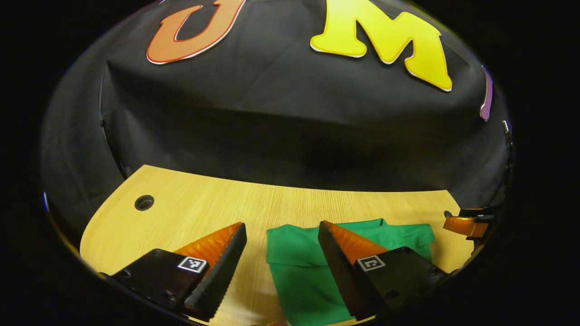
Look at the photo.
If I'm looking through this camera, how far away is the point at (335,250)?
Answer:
3.5 in
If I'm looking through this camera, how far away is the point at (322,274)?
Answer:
6.4 in
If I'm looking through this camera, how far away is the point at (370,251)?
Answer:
2.9 in
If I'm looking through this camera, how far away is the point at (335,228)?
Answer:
4.6 in
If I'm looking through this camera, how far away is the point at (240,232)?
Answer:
4.3 in
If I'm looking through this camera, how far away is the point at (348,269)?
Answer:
2.4 in
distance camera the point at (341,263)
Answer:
2.8 in
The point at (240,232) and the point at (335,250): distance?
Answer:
3.2 in
